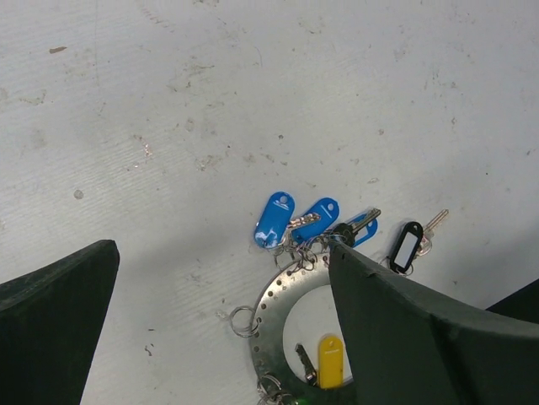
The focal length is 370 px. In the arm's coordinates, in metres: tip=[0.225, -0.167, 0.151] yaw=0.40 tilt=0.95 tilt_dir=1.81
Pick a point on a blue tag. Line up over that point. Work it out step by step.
Blue tag: at (280, 207)
Where the gripper would land: (190, 237)
Error right in the image ≈ 0.072 m
Error up in the image ≈ 0.024 m
Image right, in the arm's axes = (cos(yaw), sin(yaw)) = (cos(0.40), sin(0.40)) = (0.921, 0.389)
Image up, in the arm's axes = (-sin(yaw), cos(yaw)) = (-0.389, 0.921)
Move = error right × image right + error up × image up = 0.072 × (0.921, 0.389) + 0.024 × (-0.389, 0.921) = (0.057, 0.050) m
Target = tip + move = (0.225, -0.167) + (0.057, 0.050) = (0.282, -0.117) m
Distance to move = √(0.057² + 0.050²) = 0.076 m
Lined up to begin with (within 0.02 m)? 0.076 ≥ 0.02, so no
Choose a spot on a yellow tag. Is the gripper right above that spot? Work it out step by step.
Yellow tag: at (332, 345)
Where the gripper would land: (190, 237)
Error right in the image ≈ 0.120 m
Error up in the image ≈ -0.092 m
Image right, in the arm's axes = (cos(yaw), sin(yaw)) = (cos(0.40), sin(0.40)) = (0.921, 0.389)
Image up, in the arm's axes = (-sin(yaw), cos(yaw)) = (-0.389, 0.921)
Move = error right × image right + error up × image up = 0.120 × (0.921, 0.389) + (-0.092) × (-0.389, 0.921) = (0.146, -0.038) m
Target = tip + move = (0.225, -0.167) + (0.146, -0.038) = (0.371, -0.205) m
Distance to move = √(0.146² + (-0.038)²) = 0.151 m
Lined up (within 0.02 m)? 0.151 ≥ 0.02, so no
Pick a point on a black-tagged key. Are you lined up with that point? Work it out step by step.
Black-tagged key: at (406, 246)
Where the gripper would land: (190, 237)
Error right in the image ≈ 0.187 m
Error up in the image ≈ -0.010 m
Image right, in the arm's axes = (cos(yaw), sin(yaw)) = (cos(0.40), sin(0.40)) = (0.921, 0.389)
Image up, in the arm's axes = (-sin(yaw), cos(yaw)) = (-0.389, 0.921)
Move = error right × image right + error up × image up = 0.187 × (0.921, 0.389) + (-0.010) × (-0.389, 0.921) = (0.176, 0.064) m
Target = tip + move = (0.225, -0.167) + (0.176, 0.064) = (0.401, -0.103) m
Distance to move = √(0.176² + 0.064²) = 0.187 m
Lined up (within 0.02 m)? 0.187 ≥ 0.02, so no
